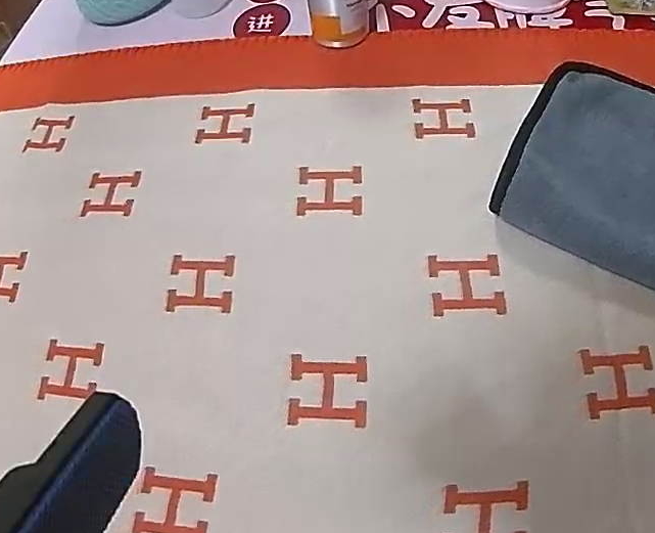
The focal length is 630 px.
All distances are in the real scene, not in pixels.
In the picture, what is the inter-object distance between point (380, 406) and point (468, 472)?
0.063 m

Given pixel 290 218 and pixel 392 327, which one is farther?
pixel 290 218

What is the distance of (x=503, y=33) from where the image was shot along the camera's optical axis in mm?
521

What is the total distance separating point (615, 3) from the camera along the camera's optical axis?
53.2 cm

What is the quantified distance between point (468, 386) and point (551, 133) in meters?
0.195

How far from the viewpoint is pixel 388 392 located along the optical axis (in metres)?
0.362

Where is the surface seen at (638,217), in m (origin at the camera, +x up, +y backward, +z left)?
(0.031, -0.384, -0.207)

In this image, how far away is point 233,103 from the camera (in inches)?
20.06

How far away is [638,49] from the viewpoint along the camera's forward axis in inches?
19.40

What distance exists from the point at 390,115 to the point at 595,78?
17.0 cm

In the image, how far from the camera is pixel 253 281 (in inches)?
16.30

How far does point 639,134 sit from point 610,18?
0.553 feet

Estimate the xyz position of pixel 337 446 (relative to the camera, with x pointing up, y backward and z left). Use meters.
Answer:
(-0.102, -0.348, -0.004)

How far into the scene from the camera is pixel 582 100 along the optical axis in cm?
44.7

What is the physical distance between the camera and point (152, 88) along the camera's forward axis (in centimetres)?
53.6

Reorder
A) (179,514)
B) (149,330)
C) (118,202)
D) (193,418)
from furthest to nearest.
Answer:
(118,202) > (149,330) > (193,418) > (179,514)

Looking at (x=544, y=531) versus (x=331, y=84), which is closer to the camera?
(x=544, y=531)

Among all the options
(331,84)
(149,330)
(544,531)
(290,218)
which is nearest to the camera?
(544,531)

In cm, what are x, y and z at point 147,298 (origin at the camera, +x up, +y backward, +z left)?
(-2.3, -41.8, 12.3)

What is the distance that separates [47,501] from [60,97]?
548 millimetres

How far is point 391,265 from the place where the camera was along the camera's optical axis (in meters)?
0.408

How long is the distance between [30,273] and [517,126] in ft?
1.277

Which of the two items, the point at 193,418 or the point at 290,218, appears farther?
the point at 290,218
